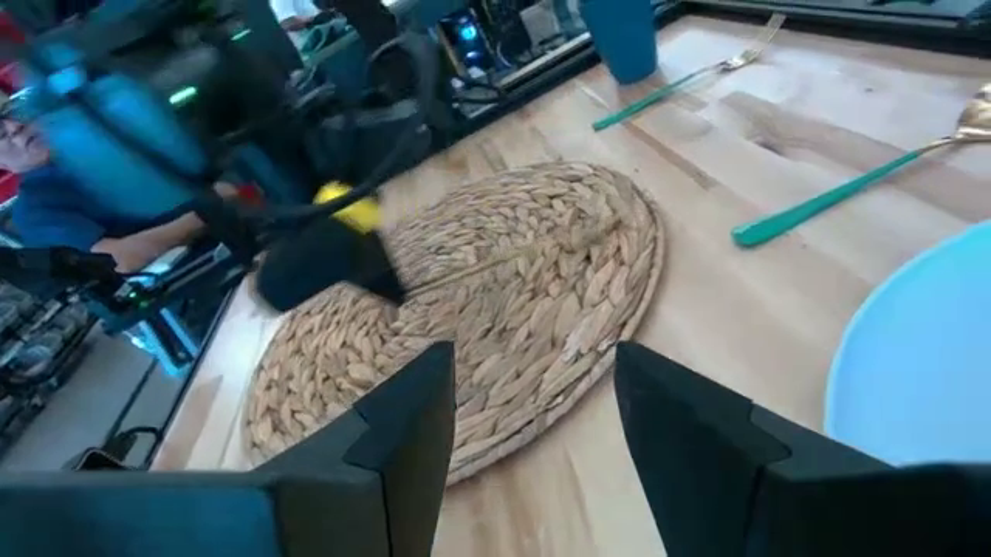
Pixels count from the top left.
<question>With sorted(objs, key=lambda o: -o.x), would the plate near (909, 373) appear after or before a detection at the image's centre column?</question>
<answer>Before</answer>
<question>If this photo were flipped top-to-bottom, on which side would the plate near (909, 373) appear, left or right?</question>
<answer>Right</answer>
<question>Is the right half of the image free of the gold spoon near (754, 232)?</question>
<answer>No</answer>
